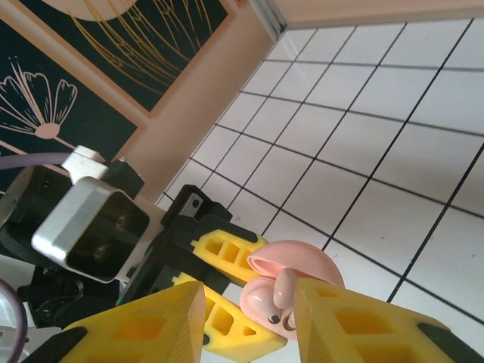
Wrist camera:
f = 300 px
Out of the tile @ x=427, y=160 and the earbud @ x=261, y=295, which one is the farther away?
The tile, it's more distant.
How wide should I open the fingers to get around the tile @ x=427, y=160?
About 92 mm, judging by the image.
